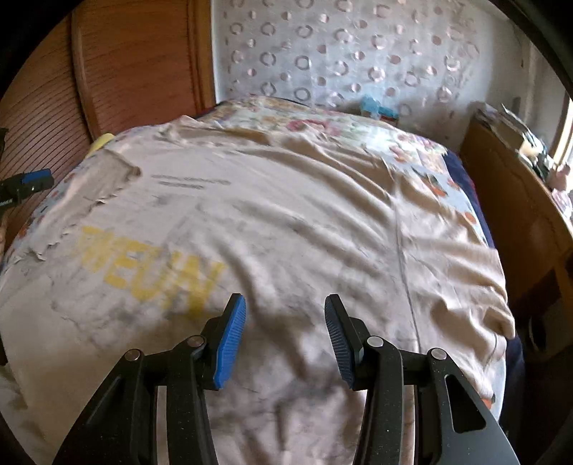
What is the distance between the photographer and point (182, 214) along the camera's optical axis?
16.8 centimetres

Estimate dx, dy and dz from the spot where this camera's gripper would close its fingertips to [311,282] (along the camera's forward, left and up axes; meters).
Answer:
(0.003, -0.015, 0.012)

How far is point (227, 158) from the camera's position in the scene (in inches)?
8.82

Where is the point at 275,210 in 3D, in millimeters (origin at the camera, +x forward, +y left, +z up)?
(171, 8, 24)

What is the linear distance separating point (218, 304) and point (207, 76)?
7.229 feet

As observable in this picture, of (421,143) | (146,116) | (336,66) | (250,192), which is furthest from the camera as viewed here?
(336,66)

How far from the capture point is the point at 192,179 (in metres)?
0.199

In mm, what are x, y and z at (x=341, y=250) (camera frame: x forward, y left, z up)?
(148, -38, -6)

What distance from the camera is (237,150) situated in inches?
9.25

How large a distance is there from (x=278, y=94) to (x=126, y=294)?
2047 millimetres

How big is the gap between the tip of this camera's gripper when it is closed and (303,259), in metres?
0.031

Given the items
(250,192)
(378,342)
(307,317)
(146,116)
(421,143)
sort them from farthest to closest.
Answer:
(421,143), (146,116), (250,192), (307,317), (378,342)

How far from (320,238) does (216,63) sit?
7.521ft

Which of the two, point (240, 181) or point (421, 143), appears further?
point (421, 143)

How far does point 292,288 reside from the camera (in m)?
0.129

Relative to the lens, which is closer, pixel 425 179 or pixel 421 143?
pixel 425 179

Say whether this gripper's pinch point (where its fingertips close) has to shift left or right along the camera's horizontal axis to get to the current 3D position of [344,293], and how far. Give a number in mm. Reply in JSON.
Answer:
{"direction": "right", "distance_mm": 34}

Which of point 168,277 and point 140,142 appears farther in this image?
point 140,142

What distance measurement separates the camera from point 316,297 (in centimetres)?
12.6

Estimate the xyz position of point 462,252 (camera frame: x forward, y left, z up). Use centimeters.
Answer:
(14.6, -15.2, -0.9)

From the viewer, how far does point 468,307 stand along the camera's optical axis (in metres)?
0.113

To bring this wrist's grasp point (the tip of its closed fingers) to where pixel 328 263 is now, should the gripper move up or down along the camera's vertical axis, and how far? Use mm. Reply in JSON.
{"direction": "up", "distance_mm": 23}

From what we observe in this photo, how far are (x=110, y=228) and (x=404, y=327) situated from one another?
0.243m

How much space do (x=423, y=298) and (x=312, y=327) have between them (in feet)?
0.246

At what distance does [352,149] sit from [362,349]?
22.5cm

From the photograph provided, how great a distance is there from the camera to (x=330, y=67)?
135.3cm

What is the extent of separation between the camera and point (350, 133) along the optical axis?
908mm
